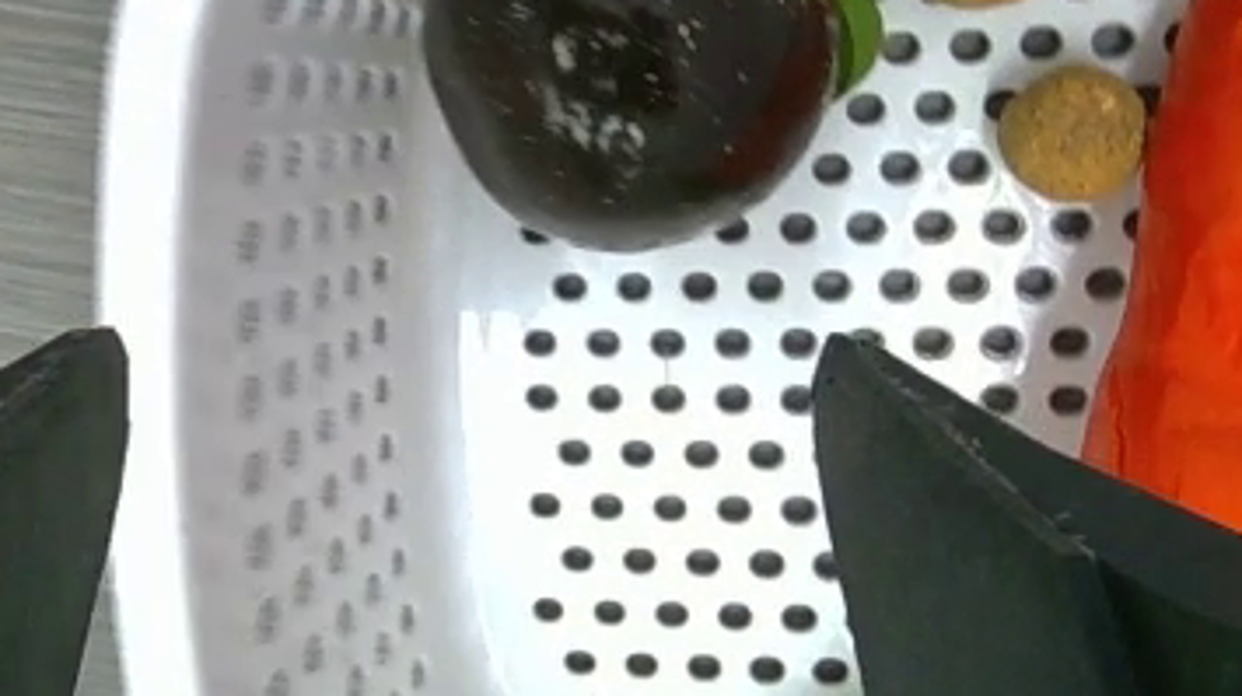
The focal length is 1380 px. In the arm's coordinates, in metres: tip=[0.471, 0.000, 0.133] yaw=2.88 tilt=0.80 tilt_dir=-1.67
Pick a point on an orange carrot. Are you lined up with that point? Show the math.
Orange carrot: pixel (1219, 414)
Spot straight below the gripper: (563, 255)
Gap right in the picture ~ 0.103 m
Gap up in the picture ~ -0.016 m
Picture right, in the arm's axes = (cos(yaw), sin(yaw)) = (cos(2.88), sin(2.88)) = (-0.966, 0.259)
Picture up, in the arm's axes = (-sin(yaw), cos(yaw)) = (-0.259, -0.966)
Move = gap right * picture right + gap up * picture up = 0.103 * (-0.966, 0.259) + (-0.016) * (-0.259, -0.966) = (-0.095, 0.042) m
New position = tip + move = (0.471, 0.000) + (-0.095, 0.042) = (0.376, 0.042) m
Distance to move = sqrt((-0.095)**2 + 0.042**2) = 0.104 m
Lined up (within 0.02 m)? 0.104 >= 0.02, so no
